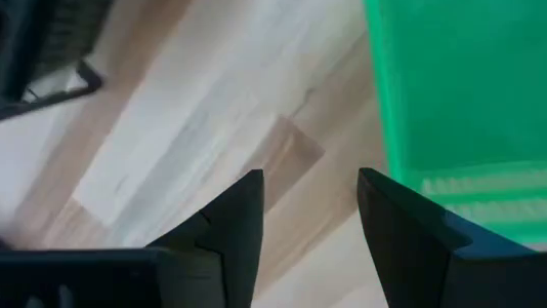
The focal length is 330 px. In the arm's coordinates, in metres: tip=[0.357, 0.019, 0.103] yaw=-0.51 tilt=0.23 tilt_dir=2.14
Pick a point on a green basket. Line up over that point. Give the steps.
Green basket: pixel (485, 4)
Going straight down, the gripper lands at: (330, 115)
Offset right in the image ≈ 0.082 m
Offset up in the image ≈ 0.066 m
Image right, in the arm's axes = (cos(yaw), sin(yaw)) = (cos(-0.51), sin(-0.51)) = (0.873, -0.488)
Image up, in the arm's axes = (-sin(yaw), cos(yaw)) = (0.488, 0.873)
Move = offset right · image right + offset up · image up = 0.082 · (0.873, -0.488) + 0.066 · (0.488, 0.873) = (0.104, 0.018) m
Goal = tip + move = (0.357, 0.019) + (0.104, 0.018) = (0.461, 0.037) m
Distance to move = √(0.104² + 0.018²) = 0.106 m
Lined up before moving (within 0.02 m)? 0.106 ≥ 0.02, so no
